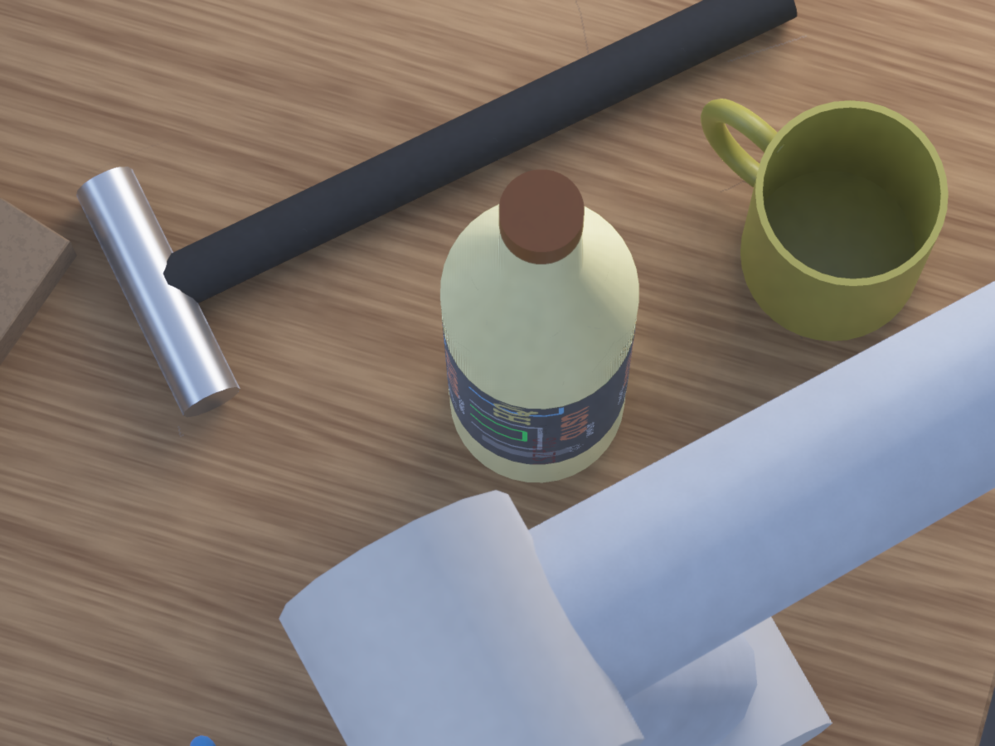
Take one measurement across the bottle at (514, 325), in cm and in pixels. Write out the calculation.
Actual size ≈ 7.3 cm
Opposite edges: (443, 325), (635, 325)
Apparent size = 635 - 443 = 192 px
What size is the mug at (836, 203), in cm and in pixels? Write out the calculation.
Actual size ≈ 9.2 cm
Opposite edges: (743, 230), (944, 174)
Apparent size = sqrt((944 - 743)^2 + (230 - 174)^2) = 209 px
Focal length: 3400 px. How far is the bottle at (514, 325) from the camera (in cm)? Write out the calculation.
Depth = focal length * actual size / apparent size = 3400 * 7.3 / 192 = 129.3 cm
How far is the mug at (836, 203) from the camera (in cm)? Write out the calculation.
Depth = focal length * actual size / apparent size = 3400 * 9.2 / 209 = 149.7 cm
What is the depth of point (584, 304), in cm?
125.9
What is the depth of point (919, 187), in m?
1.45
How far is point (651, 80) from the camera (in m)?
1.49
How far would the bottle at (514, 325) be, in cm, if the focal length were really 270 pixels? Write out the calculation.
Depth = focal length * actual size / apparent size = 270 * 7.3 / 192 = 10.3 cm
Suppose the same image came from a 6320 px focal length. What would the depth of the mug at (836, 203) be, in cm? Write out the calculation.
Depth = focal length * actual size / apparent size = 6320 * 9.2 / 209 = 278.2 cm
